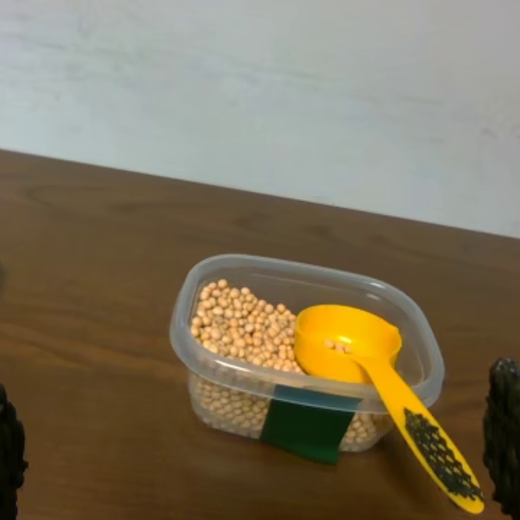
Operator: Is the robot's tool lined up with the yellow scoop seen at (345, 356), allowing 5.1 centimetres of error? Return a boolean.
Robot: False
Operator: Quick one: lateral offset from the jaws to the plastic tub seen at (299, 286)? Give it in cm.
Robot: Right 4.1 centimetres
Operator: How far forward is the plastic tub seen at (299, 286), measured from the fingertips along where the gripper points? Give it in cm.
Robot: Roughly 22.4 centimetres
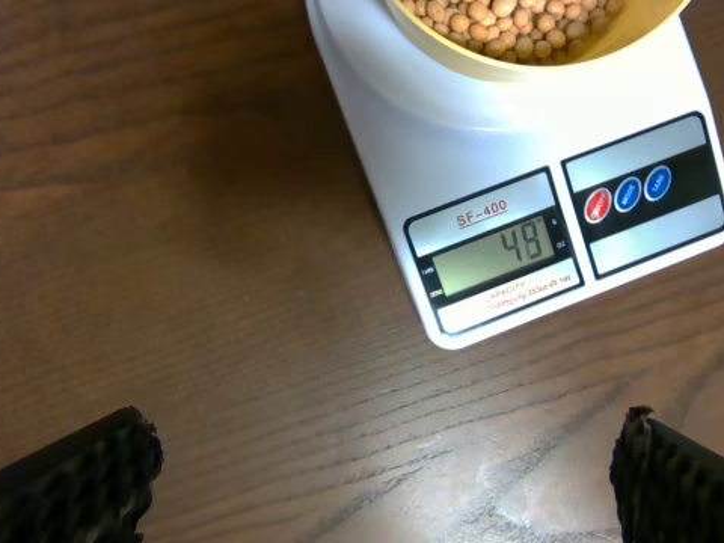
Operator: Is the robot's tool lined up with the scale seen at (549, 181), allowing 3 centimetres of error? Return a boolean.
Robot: False
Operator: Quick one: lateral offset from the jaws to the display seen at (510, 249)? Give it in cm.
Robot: Right 5.2 centimetres
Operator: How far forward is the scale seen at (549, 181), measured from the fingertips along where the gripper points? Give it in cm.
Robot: Roughly 13.5 centimetres
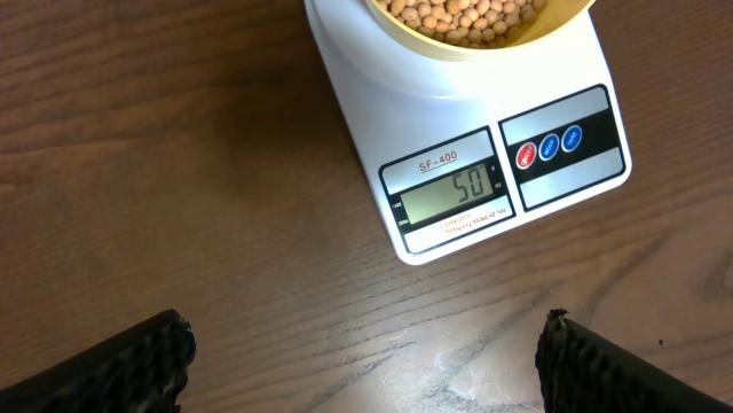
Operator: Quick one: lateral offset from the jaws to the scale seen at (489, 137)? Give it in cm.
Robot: Right 6.8 centimetres
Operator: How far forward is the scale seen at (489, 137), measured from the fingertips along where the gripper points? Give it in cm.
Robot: Roughly 13.5 centimetres
